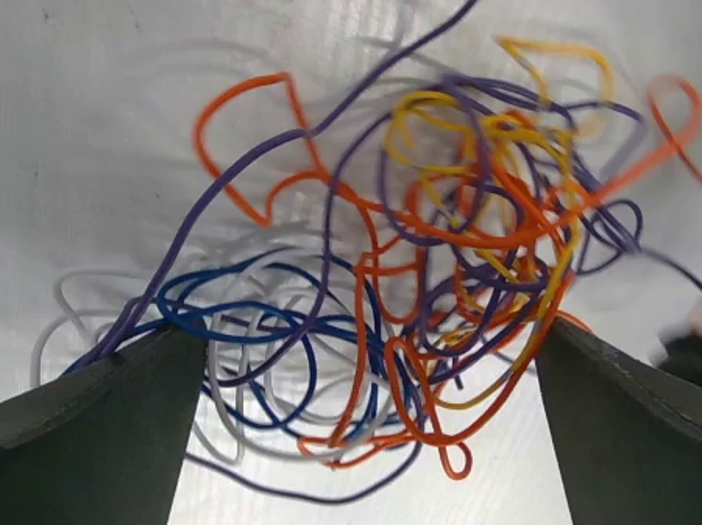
How far into the scene is point (x=77, y=398), counting from the camera (inches)? -> The estimated depth of point (x=77, y=398) from the camera is 3.7 in.
Find the depth of point (x=665, y=159). [inches] -> Looking through the camera, point (x=665, y=159) is about 7.4 in away.
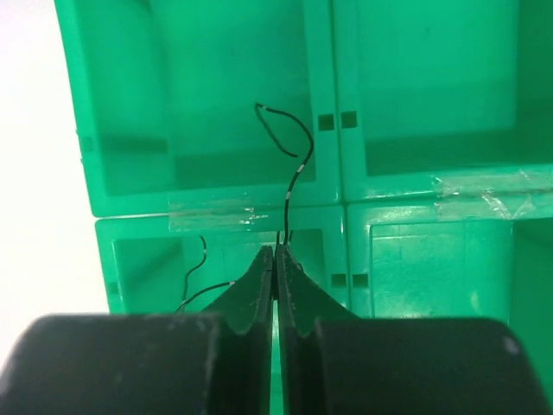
How far into the scene is point (x=420, y=105), counting from the camera (inches)? -> The estimated depth of point (x=420, y=105) from the camera is 8.1 in.
Find the depth of point (x=322, y=21). [inches] -> Looking through the camera, point (x=322, y=21) is about 5.4 in away.
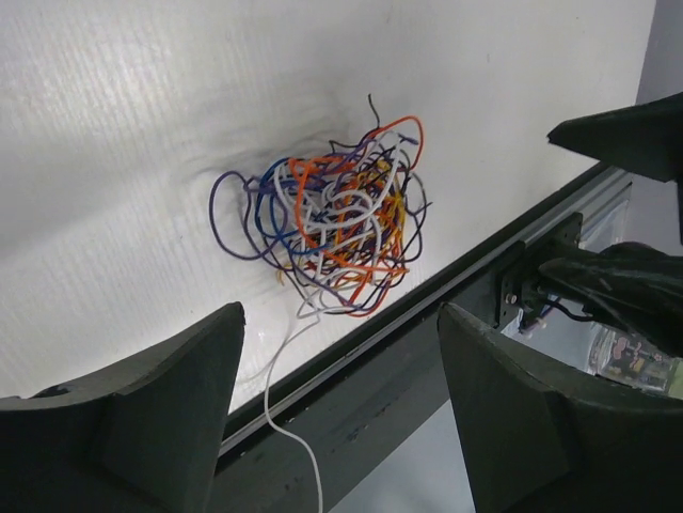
How far into the scene is point (x=507, y=199), counting from the camera (inches)? -> The estimated depth of point (x=507, y=199) from the camera is 16.7 in.
Find the depth of point (x=496, y=283). [inches] -> Looking through the camera, point (x=496, y=283) is about 18.0 in away.
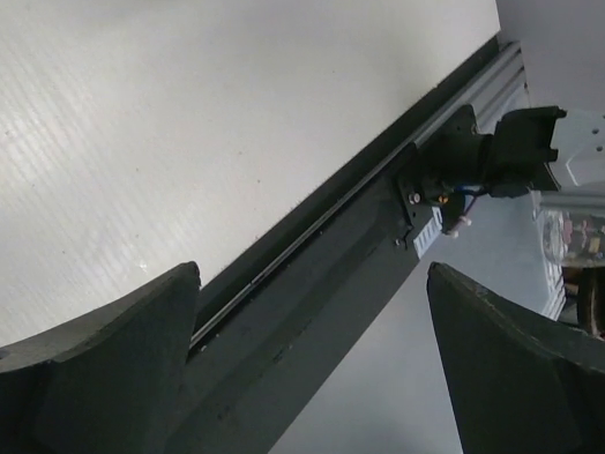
How far into the scene is point (x=373, y=142), counting from the camera (inches)? -> The estimated depth of point (x=373, y=142) from the camera is 18.7 in.
Find the depth of point (x=412, y=303). [inches] -> Looking through the camera, point (x=412, y=303) is about 21.6 in away.
